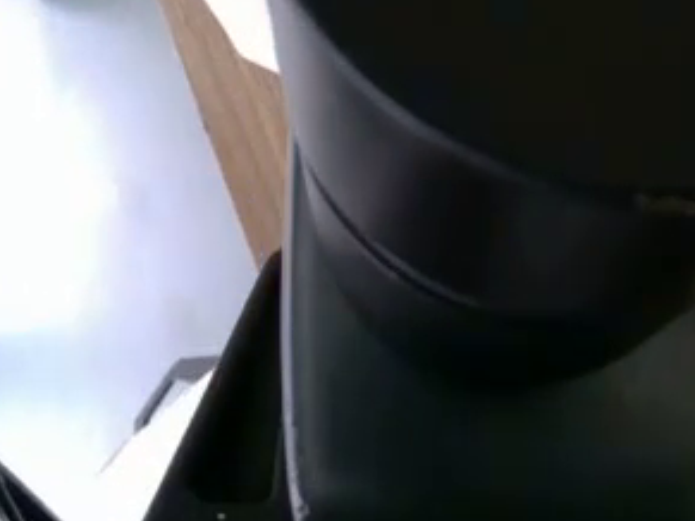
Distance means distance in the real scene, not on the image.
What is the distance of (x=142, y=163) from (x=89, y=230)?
7.50 inches

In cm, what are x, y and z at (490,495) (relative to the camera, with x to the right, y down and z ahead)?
(1.2, 2.0, 6.5)

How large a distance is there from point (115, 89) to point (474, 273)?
5.192 feet

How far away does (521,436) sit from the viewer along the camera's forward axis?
0.07 meters

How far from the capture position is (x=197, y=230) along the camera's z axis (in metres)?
1.37

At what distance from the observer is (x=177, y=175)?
1.41 metres

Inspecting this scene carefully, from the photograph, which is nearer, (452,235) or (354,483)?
(452,235)

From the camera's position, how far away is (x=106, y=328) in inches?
58.93

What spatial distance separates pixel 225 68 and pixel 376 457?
0.991 feet

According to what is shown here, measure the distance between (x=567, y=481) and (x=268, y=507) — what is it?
0.03 m

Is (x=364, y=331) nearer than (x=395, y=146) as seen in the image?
No

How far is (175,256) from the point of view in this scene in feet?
4.59

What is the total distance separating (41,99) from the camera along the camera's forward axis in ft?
5.47

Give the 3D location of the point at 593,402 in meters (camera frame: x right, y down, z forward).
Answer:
(0.021, 0.012, 0.065)

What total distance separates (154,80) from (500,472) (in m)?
1.49

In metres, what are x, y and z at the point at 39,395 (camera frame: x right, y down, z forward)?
(-0.629, 0.277, 1.597)

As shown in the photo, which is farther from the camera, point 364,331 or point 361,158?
point 364,331

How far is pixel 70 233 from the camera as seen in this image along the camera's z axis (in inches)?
62.17

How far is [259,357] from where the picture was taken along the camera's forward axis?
98 millimetres

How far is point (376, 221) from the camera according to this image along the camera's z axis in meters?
0.05
